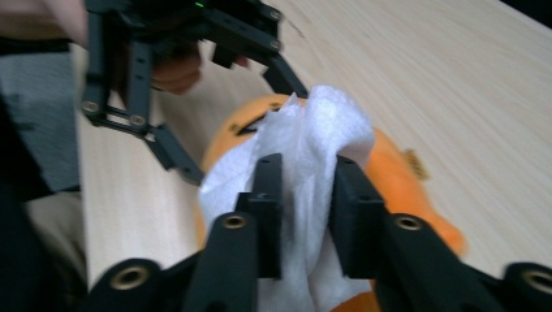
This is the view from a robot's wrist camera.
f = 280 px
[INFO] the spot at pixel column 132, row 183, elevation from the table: 0.0 centimeters.
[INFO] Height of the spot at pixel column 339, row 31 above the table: 0.0 centimeters.
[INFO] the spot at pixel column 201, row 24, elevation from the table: 11.0 centimeters.
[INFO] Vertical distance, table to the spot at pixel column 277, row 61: 8.9 centimeters.
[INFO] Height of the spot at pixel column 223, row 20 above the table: 11.1 centimeters.
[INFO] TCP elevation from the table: 10.7 centimeters.
